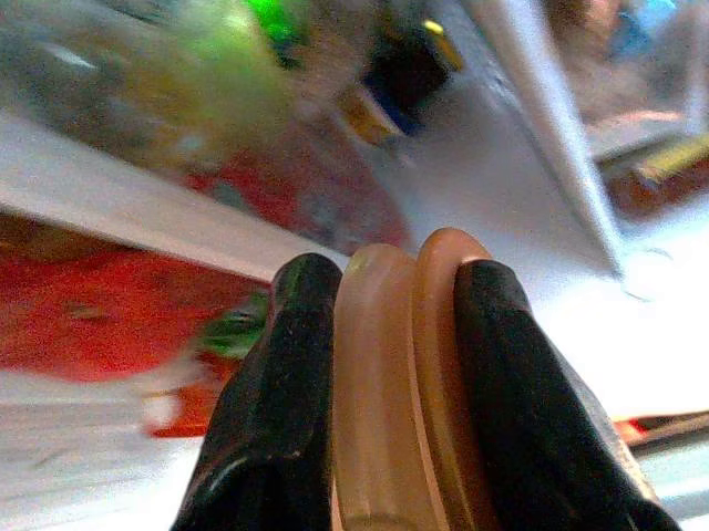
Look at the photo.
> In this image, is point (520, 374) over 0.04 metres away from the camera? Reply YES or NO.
YES
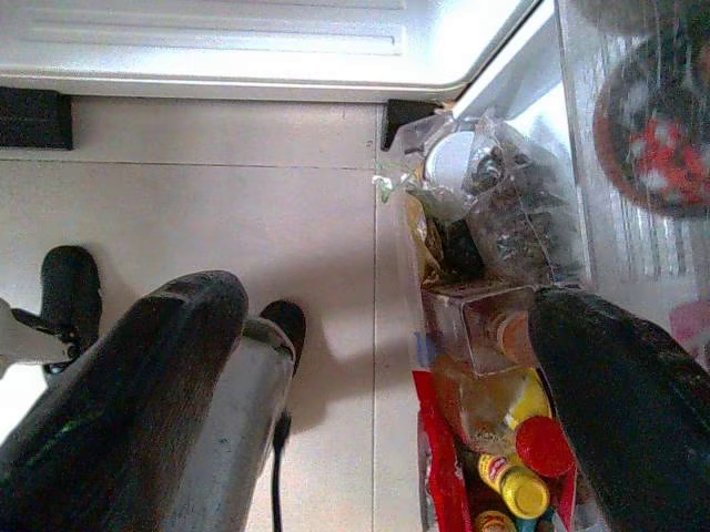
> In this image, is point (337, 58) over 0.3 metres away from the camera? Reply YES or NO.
YES
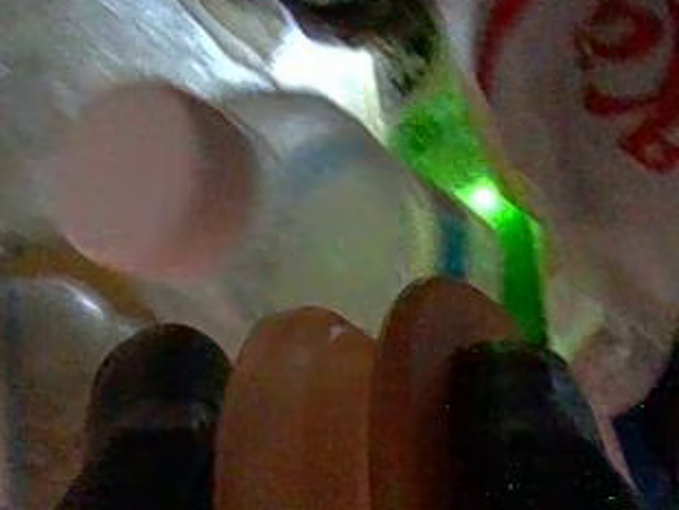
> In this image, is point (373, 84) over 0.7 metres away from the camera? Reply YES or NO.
NO
